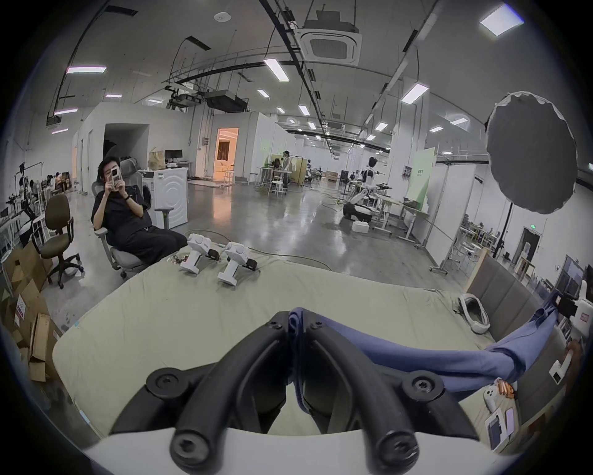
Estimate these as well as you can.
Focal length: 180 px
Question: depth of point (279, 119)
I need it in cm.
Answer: Roughly 647 centimetres.

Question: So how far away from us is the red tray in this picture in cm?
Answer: No red tray in this image.

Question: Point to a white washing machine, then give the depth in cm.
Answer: (170, 195), 188 centimetres

